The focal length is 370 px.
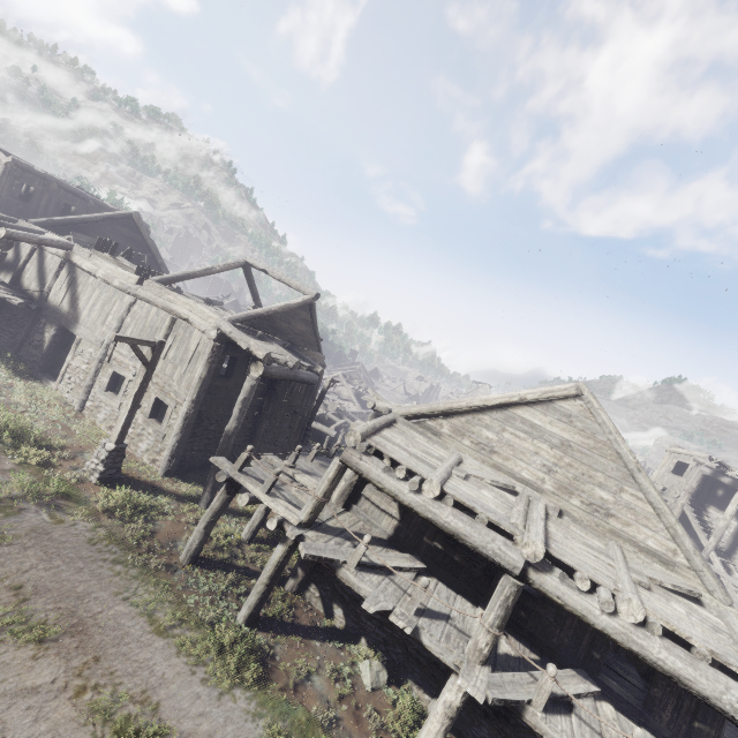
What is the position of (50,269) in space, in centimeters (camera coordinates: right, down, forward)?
(-1443, -452, 1670)

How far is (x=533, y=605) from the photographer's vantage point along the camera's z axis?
29.6 feet

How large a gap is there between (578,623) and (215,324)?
13857 millimetres

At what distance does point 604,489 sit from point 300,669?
8532mm

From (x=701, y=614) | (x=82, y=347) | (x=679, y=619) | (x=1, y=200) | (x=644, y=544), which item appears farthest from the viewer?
(x=1, y=200)

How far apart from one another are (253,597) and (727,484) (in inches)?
1115

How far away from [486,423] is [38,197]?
93.6 ft

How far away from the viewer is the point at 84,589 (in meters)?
7.90

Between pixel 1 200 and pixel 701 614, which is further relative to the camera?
pixel 1 200

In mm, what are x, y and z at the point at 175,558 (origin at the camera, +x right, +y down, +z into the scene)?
(-5234, 5141, 10000)

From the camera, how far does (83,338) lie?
603 inches

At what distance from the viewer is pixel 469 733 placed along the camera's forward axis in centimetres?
902

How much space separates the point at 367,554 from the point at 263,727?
11.9 feet

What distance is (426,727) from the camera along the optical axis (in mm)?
7328

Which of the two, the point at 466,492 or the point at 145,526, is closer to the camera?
the point at 466,492

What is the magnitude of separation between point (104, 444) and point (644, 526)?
1497 cm

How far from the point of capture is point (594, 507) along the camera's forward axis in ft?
30.0

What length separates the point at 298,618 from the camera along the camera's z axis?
1005 centimetres

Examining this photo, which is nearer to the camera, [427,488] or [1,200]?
[427,488]

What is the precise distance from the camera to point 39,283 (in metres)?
16.7

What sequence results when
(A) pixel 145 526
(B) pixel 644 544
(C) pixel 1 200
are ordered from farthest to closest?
(C) pixel 1 200, (A) pixel 145 526, (B) pixel 644 544

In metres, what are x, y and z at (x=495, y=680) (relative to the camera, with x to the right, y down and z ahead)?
(2.38, 5.88, 6.95)

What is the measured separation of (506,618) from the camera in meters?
7.29
